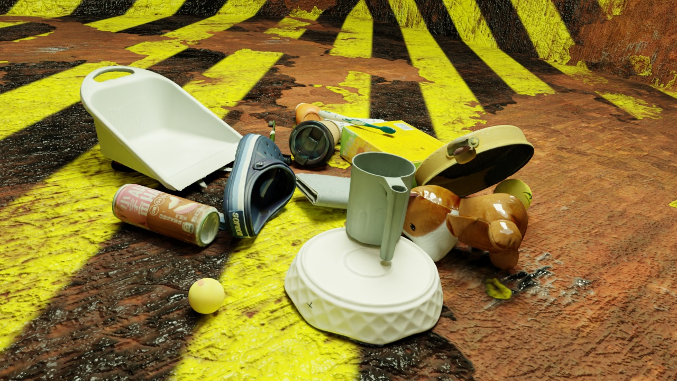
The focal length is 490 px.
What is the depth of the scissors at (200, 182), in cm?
88.9
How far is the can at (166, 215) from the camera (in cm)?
69.0
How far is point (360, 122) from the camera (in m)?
1.00
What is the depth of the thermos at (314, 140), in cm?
99.5
